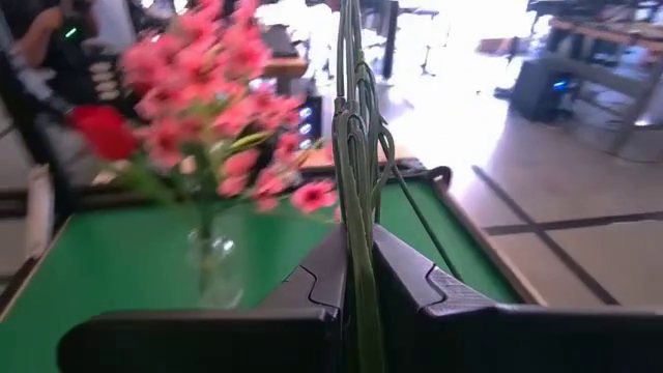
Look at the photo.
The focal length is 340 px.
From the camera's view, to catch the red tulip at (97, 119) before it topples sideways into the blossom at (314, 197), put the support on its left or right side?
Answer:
Right
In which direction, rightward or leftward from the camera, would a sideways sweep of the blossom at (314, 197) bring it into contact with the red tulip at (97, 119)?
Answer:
Leftward
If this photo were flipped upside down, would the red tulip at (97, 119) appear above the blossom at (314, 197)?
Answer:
No
